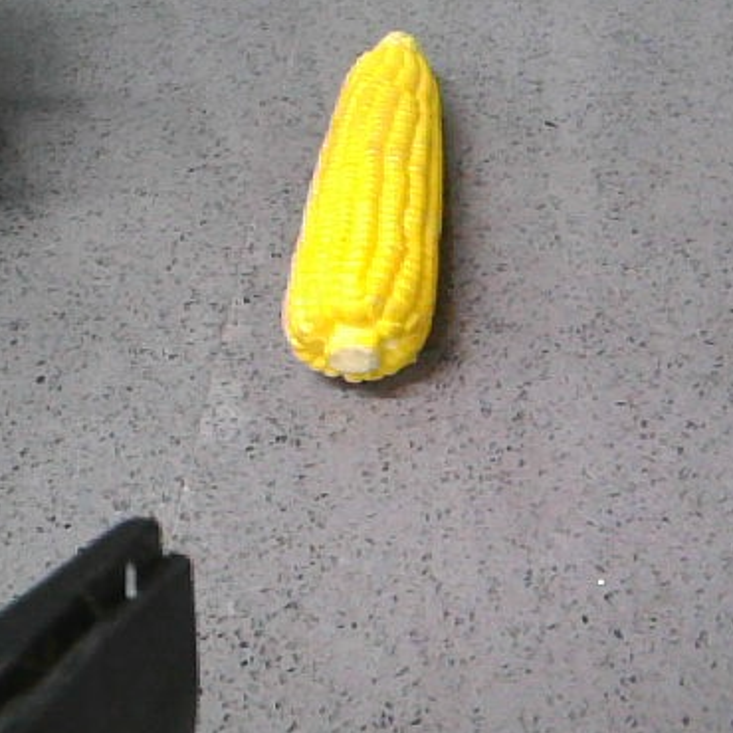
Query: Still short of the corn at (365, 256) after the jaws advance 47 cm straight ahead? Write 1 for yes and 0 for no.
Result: 0
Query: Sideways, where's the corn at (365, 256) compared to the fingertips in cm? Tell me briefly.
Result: 4 cm to the left, approximately.
